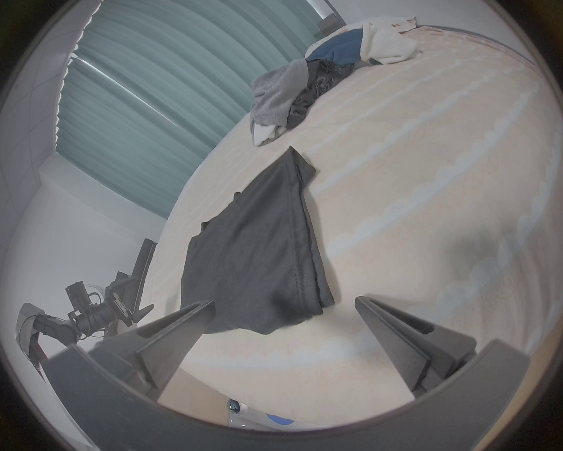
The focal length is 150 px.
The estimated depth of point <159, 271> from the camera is 569 millimetres.
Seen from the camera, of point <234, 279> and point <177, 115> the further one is point <177, 115>.
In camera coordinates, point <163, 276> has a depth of 491 millimetres.
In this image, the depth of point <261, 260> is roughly 162 millimetres.
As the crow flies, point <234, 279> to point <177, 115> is 1829 millimetres.
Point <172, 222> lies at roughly 846 millimetres from the camera.
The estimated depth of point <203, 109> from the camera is 1173 millimetres.
